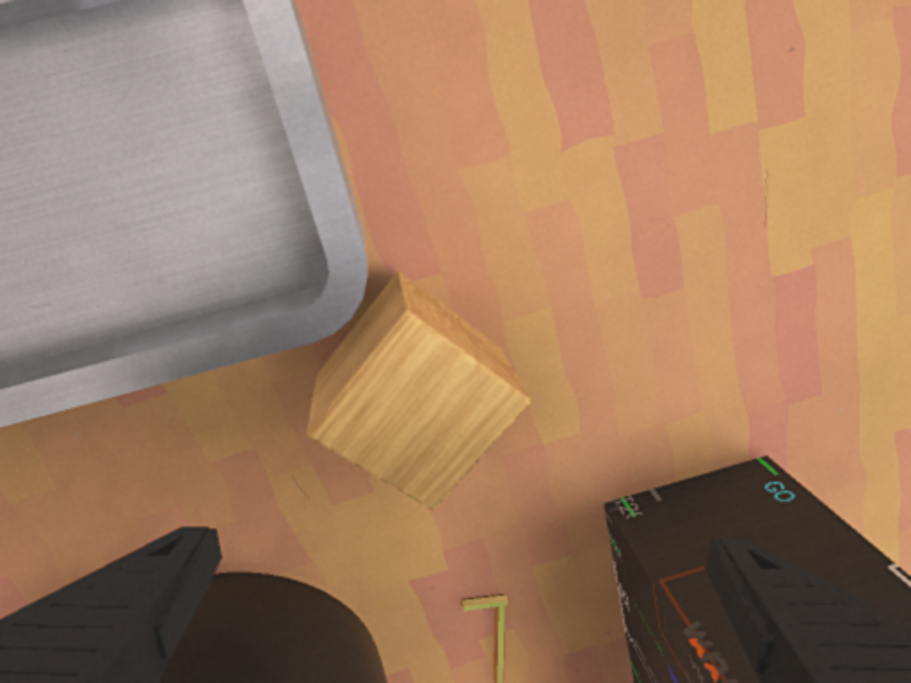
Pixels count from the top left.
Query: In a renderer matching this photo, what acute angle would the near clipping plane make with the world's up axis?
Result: 68°.
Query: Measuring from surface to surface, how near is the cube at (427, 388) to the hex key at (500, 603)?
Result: 6 centimetres.
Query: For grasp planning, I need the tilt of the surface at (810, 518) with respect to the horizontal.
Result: 90°.
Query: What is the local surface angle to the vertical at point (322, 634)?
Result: 6°.
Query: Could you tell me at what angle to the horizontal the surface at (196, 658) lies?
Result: 88°.
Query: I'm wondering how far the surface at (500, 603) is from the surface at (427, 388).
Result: 9 centimetres.
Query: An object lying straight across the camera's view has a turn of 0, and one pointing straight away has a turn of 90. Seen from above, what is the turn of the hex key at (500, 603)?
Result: 89°.
